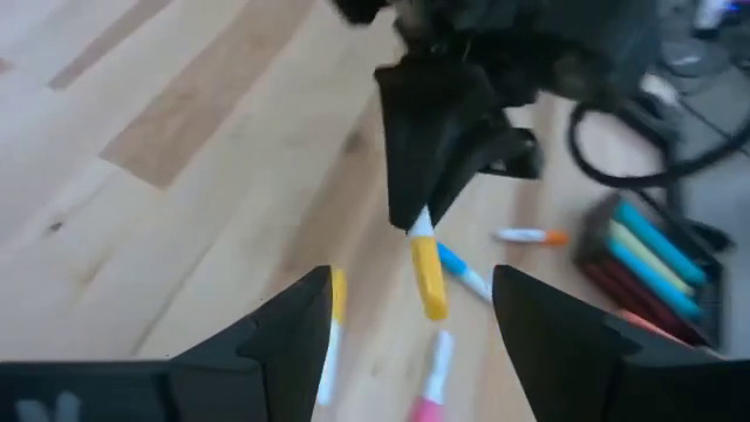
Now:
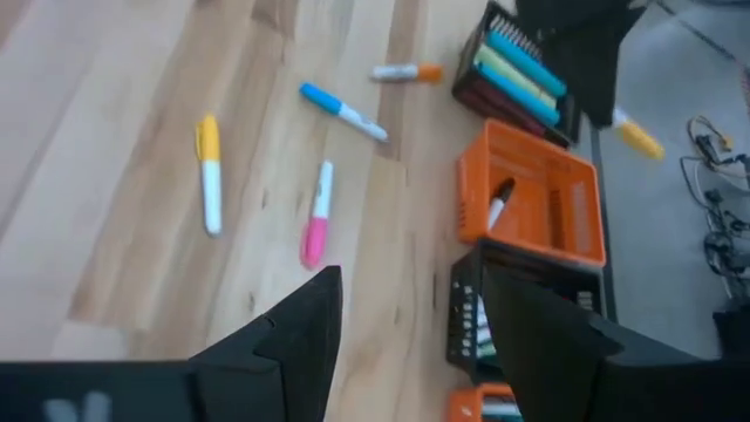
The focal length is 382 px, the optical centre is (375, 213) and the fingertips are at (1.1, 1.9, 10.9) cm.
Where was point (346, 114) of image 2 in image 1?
[468, 276]
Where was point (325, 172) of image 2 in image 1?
[442, 347]
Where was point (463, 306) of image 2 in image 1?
out of view
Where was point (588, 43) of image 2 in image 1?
out of view
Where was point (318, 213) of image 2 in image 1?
[430, 396]
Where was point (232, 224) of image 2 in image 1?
[342, 393]
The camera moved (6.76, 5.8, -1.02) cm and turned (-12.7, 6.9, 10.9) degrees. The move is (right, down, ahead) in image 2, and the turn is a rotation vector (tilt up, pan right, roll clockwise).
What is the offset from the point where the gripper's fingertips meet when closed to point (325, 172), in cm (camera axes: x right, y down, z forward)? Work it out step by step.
Same point in image 1: (442, 347)
Lens distortion: small
With the camera's turn undone = (442, 347) rotated by (12.7, -6.9, -10.9) degrees = (408, 247)
Parallax in x = 408 − 325 = 83 px
Pixels from centre = 408 − 375 = 33 px
Depth = (focal length × move right − pixels from centre × move ahead) / parallax = (382 × 6.76 − 33 × (-1.02)) / 83 = (2582.32 − (-33.66)) / 83 = 2615.98 / 83 = 31.5 cm
Right of the camera = (x − centre x) × depth / focal length = (325 − 375) × 31.5 / 382 = -4.1 cm
Down from the camera = (y − centre y) × depth / focal length = (172 − 213) × 31.5 / 382 = -3.4 cm
From the fingertips = (right, down, depth) − fingertips = (-4.1, -3.4, 31.5) − (1.1, 1.9, 10.9) = (-5.2, -5.3, 20.6) cm
Between the fingers? no
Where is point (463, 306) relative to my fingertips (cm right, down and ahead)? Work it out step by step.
Same point in image 1: out of view, so can't triangulate
Depth ≈ 30.9 cm
Right of the camera = (x − centre x) × depth / focal length = (463 − 375) × 30.9 / 382 = 7.1 cm
Down from the camera = (y − centre y) × depth / focal length = (306 − 213) × 30.9 / 382 = 7.5 cm
From the fingertips = (right, down, depth) − fingertips = (7.1, 7.5, 30.9) − (1.1, 1.9, 10.9) = (6.0, 5.6, 20.0) cm
Between the fingers? no
